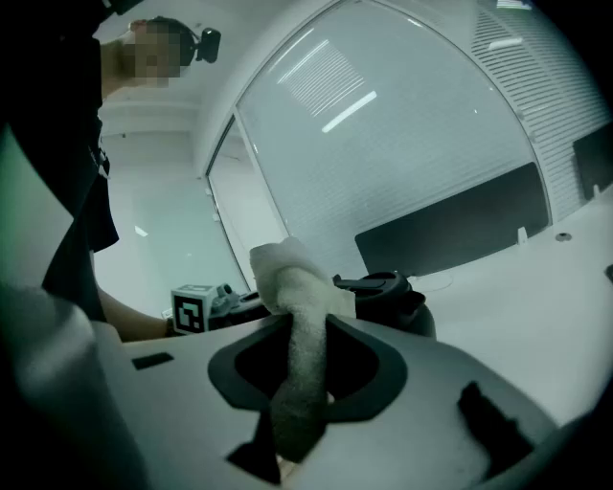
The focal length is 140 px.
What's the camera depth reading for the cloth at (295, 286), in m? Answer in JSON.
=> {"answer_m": 0.104}
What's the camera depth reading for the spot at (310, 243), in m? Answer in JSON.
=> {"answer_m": 0.793}
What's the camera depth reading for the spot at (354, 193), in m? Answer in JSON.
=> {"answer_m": 0.583}
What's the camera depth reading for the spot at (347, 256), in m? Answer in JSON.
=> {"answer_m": 0.692}
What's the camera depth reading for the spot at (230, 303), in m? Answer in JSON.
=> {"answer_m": 0.202}
